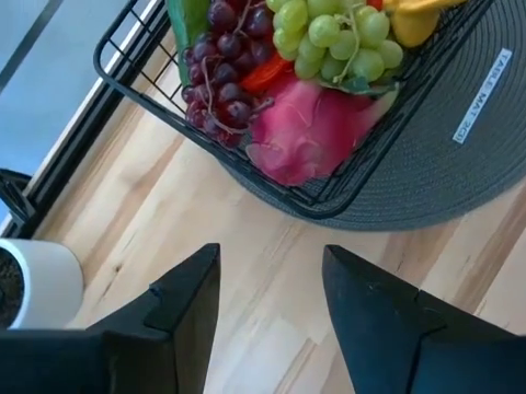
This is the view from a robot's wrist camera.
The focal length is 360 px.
For the fingers to point straight at the pink dragon fruit @ (315, 125), how much horizontal and vertical travel is needed (cm)? 4 right, then 2 up
Tell me the along-axis distance from the gripper's tips to the pink dragon fruit @ (315, 125). I need it in cm. 17
